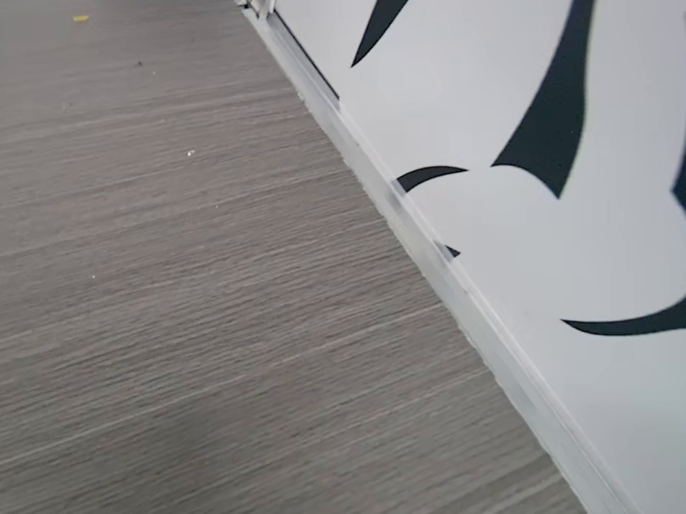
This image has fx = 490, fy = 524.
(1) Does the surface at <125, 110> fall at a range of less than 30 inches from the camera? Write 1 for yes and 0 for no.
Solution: 1
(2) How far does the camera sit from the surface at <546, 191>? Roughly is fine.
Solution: 13 inches
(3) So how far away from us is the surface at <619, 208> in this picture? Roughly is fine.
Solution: 11 inches
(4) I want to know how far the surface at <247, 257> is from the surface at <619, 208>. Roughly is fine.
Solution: 7 inches
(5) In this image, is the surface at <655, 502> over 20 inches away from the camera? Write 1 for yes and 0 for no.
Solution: 0
